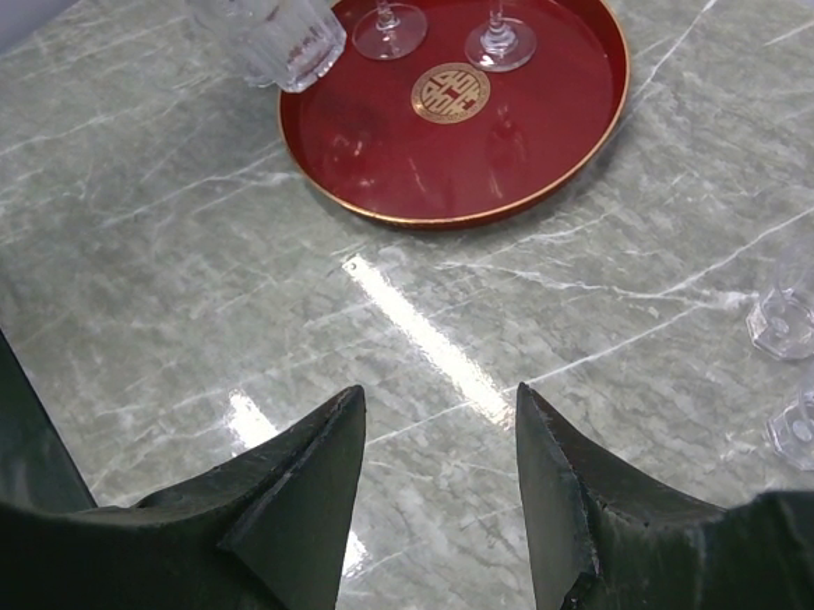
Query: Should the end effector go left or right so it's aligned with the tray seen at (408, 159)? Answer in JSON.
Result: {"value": "left"}
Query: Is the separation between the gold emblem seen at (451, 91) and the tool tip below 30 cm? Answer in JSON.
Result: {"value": false}
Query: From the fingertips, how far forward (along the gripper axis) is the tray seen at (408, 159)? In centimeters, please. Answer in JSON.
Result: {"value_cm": 32.9}
